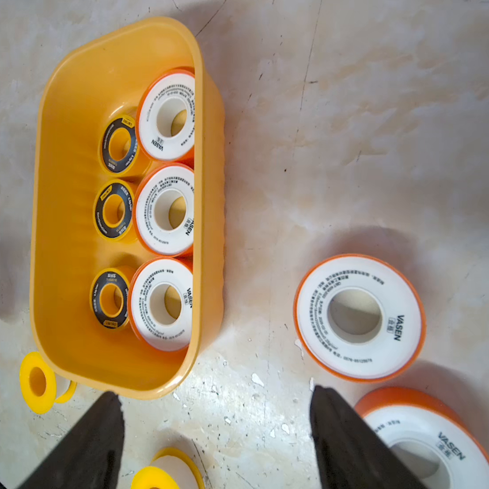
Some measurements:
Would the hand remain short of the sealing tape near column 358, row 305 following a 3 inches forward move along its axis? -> yes
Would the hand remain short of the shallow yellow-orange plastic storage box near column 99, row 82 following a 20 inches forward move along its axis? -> no
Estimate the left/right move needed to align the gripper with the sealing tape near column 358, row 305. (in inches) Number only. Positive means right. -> 3.7
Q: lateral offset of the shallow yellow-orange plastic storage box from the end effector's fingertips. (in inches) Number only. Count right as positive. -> -4.4
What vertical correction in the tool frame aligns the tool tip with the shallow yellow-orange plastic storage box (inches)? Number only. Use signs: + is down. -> -3.4
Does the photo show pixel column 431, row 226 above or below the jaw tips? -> above
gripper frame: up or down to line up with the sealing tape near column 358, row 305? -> down
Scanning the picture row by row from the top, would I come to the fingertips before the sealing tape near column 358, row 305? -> no
